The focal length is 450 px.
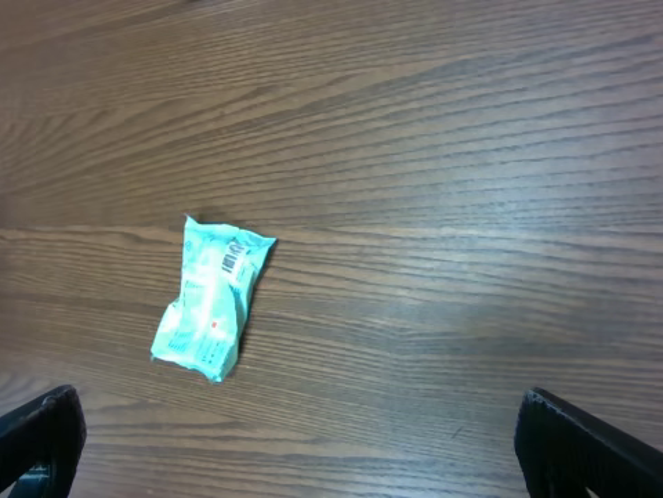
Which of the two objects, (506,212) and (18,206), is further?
(18,206)

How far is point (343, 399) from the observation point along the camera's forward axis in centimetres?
34.4

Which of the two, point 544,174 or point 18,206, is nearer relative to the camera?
point 544,174

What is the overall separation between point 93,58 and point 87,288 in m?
0.239

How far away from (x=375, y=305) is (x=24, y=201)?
0.410m

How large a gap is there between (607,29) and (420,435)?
0.295 m

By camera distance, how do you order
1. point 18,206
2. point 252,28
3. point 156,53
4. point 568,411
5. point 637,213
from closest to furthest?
point 568,411, point 637,213, point 252,28, point 156,53, point 18,206

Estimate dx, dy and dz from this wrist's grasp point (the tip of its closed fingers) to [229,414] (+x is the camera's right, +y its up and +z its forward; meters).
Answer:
(-0.079, -0.106, 0.281)

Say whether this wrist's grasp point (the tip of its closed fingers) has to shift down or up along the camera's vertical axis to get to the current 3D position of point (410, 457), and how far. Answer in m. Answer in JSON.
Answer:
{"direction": "down", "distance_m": 0.115}

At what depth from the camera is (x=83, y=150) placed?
44.5cm

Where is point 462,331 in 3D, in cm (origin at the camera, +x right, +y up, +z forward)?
(9.0, -5.7, 31.8)

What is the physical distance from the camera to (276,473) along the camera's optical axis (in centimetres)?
36.0

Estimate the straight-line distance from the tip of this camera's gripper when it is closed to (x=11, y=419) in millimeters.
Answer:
52

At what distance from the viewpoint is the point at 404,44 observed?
13.35 inches

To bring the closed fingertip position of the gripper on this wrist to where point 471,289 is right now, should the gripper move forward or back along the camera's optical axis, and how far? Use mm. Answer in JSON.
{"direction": "forward", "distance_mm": 222}

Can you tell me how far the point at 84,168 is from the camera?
0.443m

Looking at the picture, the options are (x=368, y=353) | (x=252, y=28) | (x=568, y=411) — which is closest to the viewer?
(x=568, y=411)

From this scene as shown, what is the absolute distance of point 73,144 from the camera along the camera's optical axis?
45.0 cm

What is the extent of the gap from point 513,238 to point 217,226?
0.748 feet

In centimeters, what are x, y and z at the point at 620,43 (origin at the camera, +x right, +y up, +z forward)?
(18.1, 12.9, 29.3)

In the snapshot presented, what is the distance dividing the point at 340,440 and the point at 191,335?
0.472 ft

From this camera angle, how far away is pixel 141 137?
1.378ft

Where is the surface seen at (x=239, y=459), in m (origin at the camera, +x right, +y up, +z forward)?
(-0.078, -0.177, 0.372)

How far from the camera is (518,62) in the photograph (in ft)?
1.025

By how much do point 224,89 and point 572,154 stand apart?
0.278 meters

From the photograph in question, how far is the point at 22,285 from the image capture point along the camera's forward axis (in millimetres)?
469

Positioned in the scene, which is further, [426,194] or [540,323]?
[426,194]
